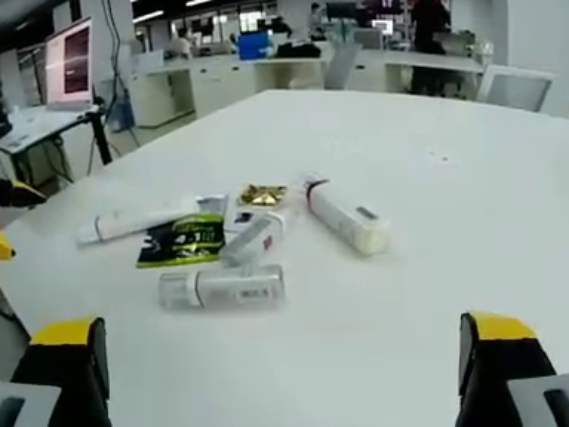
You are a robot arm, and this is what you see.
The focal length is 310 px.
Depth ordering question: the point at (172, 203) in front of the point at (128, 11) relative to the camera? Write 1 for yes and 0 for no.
1

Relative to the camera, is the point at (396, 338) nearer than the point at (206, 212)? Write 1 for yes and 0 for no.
1

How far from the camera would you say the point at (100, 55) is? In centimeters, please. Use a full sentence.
The distance from the camera to the point at (100, 55) is 337.7 centimeters.

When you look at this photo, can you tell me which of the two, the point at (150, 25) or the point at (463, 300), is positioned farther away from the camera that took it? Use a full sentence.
As for the point at (150, 25) and the point at (463, 300), the farther away is the point at (150, 25).

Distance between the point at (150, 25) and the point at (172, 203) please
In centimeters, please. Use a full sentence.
The 3D distance between the point at (150, 25) and the point at (172, 203) comes to 600.5 centimeters.

